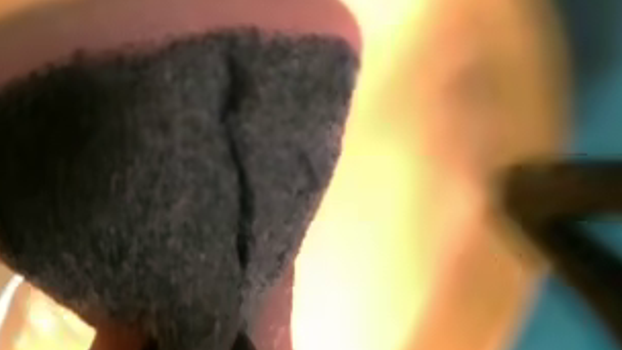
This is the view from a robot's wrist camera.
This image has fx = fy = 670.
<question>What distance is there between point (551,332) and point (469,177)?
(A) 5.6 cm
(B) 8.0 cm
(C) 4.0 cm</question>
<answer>B</answer>
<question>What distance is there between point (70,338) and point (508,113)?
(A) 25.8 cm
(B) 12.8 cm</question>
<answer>B</answer>
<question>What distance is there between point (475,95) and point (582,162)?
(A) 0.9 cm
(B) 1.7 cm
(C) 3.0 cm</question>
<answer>C</answer>
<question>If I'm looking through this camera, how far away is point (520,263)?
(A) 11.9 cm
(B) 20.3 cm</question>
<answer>B</answer>
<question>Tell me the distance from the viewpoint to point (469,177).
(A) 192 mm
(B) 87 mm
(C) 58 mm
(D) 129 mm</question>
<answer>A</answer>
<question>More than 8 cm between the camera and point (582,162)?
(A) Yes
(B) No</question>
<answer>A</answer>
